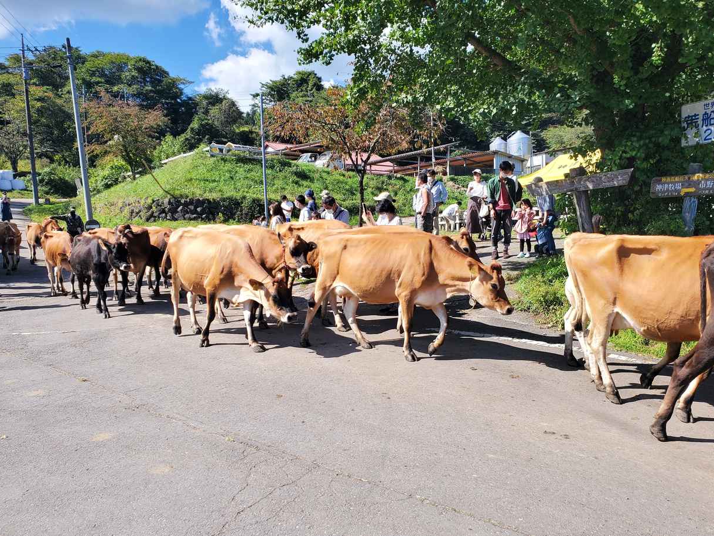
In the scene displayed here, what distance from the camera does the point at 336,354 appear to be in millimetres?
7381

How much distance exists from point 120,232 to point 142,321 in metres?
2.21

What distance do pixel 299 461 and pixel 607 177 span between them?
21.0ft

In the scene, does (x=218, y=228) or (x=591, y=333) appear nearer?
(x=591, y=333)

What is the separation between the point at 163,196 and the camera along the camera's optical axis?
28396mm

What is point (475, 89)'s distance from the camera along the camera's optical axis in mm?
10676

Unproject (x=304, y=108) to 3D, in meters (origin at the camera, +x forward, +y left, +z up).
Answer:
(18.41, 1.77, 5.40)

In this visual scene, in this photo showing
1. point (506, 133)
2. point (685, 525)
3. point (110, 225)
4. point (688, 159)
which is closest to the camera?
point (685, 525)

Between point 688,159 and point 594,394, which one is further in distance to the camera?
point 688,159

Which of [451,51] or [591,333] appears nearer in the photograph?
[591,333]

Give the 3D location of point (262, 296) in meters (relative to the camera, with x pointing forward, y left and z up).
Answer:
(7.64, 1.33, -0.40)

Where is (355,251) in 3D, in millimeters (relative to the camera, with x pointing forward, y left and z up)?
(7817, 25, 241)

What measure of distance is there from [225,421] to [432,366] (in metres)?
2.71

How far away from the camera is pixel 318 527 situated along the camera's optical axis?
11.5 ft

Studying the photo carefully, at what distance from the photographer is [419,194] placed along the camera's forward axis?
12.6 m

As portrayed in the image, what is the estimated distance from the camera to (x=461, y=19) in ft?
29.6

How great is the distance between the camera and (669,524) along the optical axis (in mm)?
3470

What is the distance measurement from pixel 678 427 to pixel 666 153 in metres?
5.45

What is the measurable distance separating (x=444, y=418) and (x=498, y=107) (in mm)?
6458

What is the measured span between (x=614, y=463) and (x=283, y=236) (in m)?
7.10

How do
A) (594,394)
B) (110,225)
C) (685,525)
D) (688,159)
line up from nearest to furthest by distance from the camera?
1. (685,525)
2. (594,394)
3. (688,159)
4. (110,225)

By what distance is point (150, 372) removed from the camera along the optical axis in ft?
22.3

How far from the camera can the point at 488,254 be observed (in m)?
13.8
